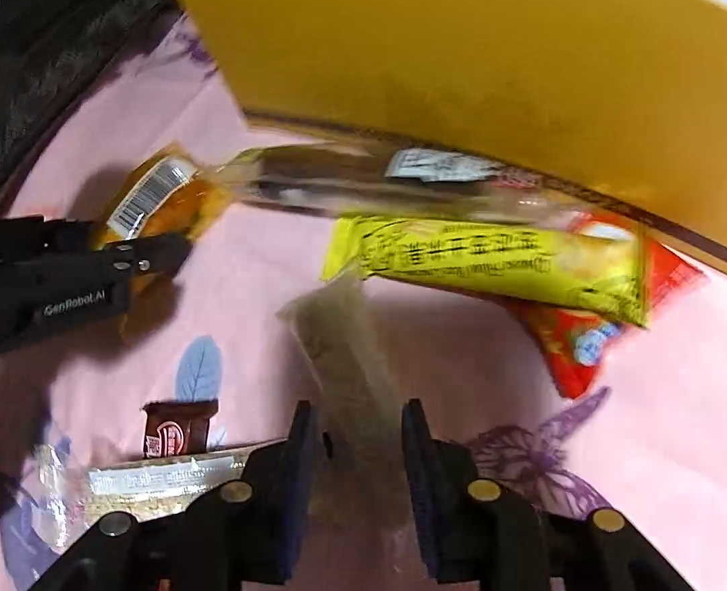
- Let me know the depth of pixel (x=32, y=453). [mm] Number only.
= 181
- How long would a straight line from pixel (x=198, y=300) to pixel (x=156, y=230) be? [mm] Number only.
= 43
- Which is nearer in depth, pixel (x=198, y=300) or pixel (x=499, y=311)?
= pixel (x=499, y=311)
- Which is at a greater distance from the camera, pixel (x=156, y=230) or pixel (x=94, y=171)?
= pixel (x=94, y=171)
